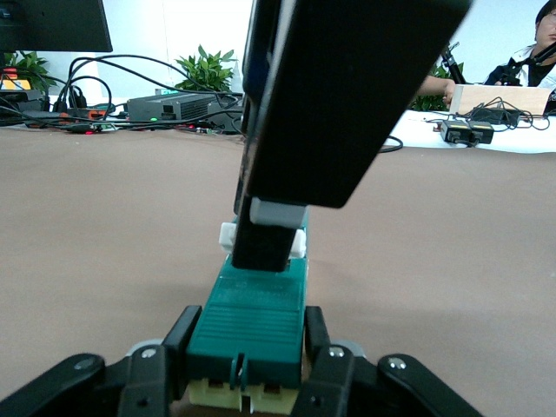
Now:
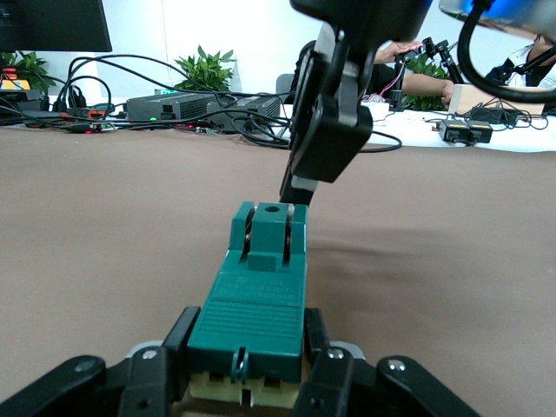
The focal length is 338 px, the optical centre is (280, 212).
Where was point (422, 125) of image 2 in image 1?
[423, 125]
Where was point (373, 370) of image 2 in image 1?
on the gripper
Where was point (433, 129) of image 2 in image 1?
[435, 129]
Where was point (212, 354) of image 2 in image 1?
[211, 360]
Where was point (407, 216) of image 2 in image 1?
[408, 218]
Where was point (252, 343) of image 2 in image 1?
[251, 349]
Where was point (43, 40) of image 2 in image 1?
[43, 40]
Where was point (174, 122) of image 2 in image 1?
[174, 122]
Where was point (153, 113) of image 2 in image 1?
[153, 113]
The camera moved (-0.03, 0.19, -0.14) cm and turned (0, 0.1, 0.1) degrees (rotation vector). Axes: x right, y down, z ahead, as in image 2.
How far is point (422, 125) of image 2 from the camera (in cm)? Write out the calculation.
Match in image 1: (423, 125)
Lens distortion: small
With the camera's turn undone = (423, 125) rotated by (0, -0.1, -0.1) degrees = (422, 125)
Parallax in x = 422 - 422 = 0 px, too small to triangulate
Depth by eye ~ 88.2 cm
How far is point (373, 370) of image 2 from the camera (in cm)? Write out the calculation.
Match in image 1: it moves with the camera, so can't triangulate
Depth by eye ~ 11.3 cm
